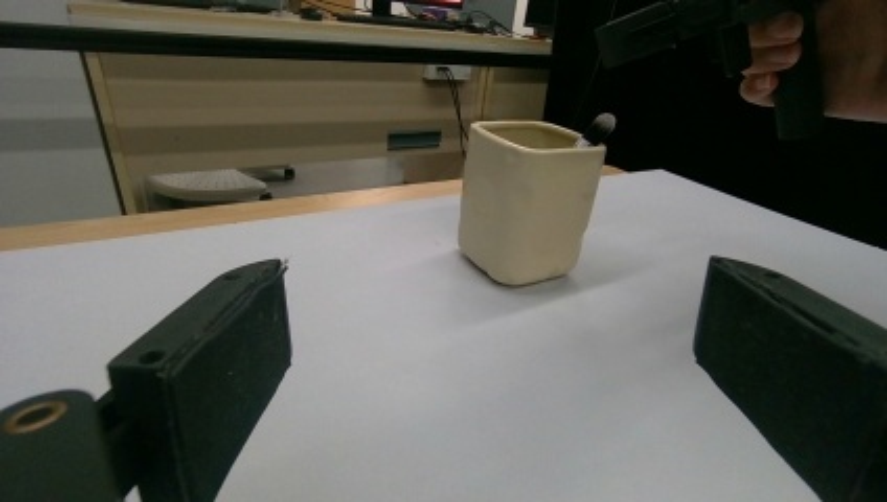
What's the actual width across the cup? 9.4 cm
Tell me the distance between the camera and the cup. 29.8 cm
